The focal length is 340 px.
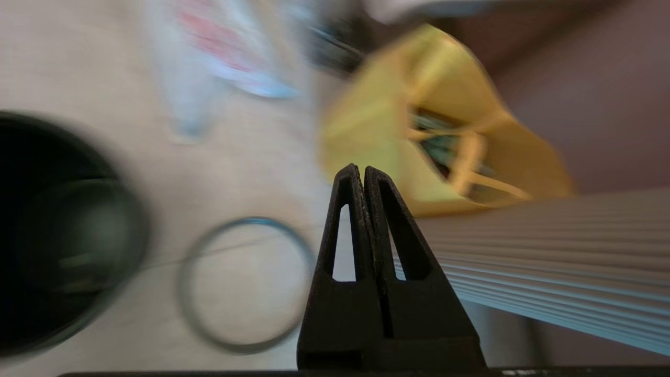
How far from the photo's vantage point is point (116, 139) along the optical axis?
0.604m

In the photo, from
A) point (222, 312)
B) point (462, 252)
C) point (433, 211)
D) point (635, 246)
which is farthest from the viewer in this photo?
point (222, 312)

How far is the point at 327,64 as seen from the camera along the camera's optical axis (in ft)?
2.339

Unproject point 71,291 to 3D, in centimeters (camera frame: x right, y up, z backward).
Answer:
(-42.2, -16.7, -54.0)

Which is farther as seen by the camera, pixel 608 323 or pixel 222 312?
pixel 222 312

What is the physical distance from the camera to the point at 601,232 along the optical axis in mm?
288

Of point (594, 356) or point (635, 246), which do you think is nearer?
point (635, 246)

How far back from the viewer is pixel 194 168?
63.7 cm

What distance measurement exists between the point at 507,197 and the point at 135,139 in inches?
24.66

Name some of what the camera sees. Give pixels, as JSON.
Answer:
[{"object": "hoop", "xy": [251, 221]}]

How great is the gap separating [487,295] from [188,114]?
1.917 feet

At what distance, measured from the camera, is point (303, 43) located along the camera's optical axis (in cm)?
69.7

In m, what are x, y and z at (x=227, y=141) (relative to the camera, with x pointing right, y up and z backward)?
(-0.208, 0.091, -0.659)

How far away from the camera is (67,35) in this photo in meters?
0.593

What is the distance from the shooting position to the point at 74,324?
13.46 inches

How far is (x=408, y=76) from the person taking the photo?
0.459m

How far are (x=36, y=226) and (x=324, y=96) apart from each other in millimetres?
558

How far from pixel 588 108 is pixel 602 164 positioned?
0.121m
